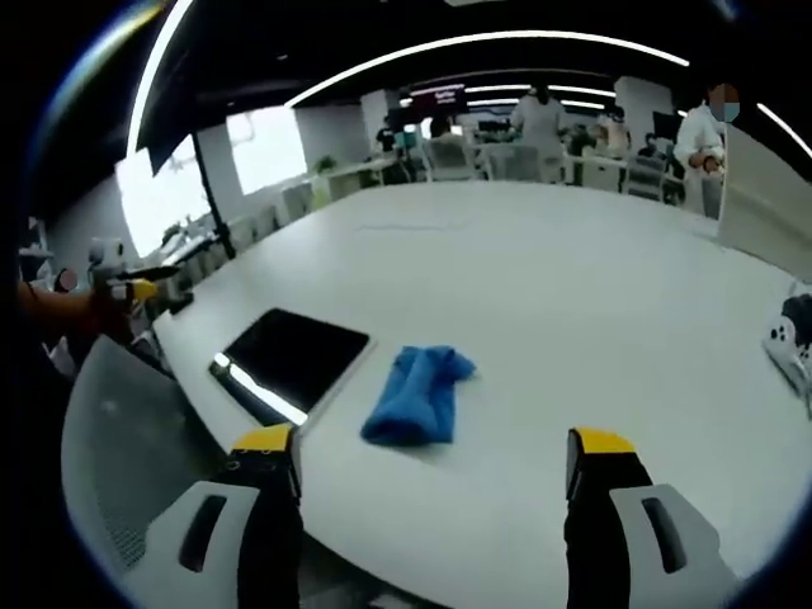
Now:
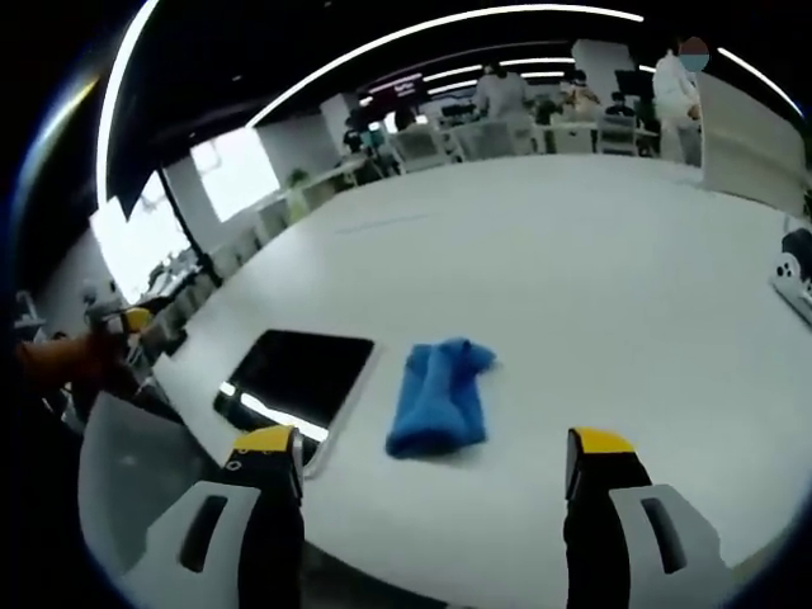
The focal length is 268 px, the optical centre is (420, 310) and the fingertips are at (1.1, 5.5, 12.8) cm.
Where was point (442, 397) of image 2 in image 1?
[421, 395]
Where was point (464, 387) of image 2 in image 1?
[442, 392]
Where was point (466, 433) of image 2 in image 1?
[436, 432]
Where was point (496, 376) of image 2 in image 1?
[473, 386]
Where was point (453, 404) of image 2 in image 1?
[429, 404]
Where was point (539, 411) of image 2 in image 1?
[510, 424]
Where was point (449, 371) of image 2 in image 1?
[431, 374]
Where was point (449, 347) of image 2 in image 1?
[435, 352]
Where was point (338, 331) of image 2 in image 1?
[339, 322]
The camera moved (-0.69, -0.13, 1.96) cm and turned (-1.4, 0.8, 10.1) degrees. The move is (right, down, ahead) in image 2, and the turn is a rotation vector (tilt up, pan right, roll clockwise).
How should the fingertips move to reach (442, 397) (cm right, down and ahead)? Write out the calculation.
Same point in image 1: (421, 395)
Lens distortion: too large to triangulate
Depth by eye: about 17.3 cm
Right of the camera: about 1.5 cm
Down from the camera: about 5.8 cm
From the fingertips = (right, down, depth) - fingertips = (1.5, 5.8, 17.3) - (1.1, 5.5, 12.8) = (0.4, 0.3, 4.5) cm
Between the fingers? no
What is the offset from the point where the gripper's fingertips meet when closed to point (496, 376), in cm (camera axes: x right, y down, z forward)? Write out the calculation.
Same point in image 1: (473, 386)
Lens distortion: too large to triangulate
Depth by eye: about 21.7 cm
Right of the camera: about 6.5 cm
Down from the camera: about 5.6 cm
From the fingertips = (right, down, depth) - fingertips = (6.5, 5.6, 21.7) - (1.1, 5.5, 12.8) = (5.4, 0.1, 8.9) cm
Between the fingers? no
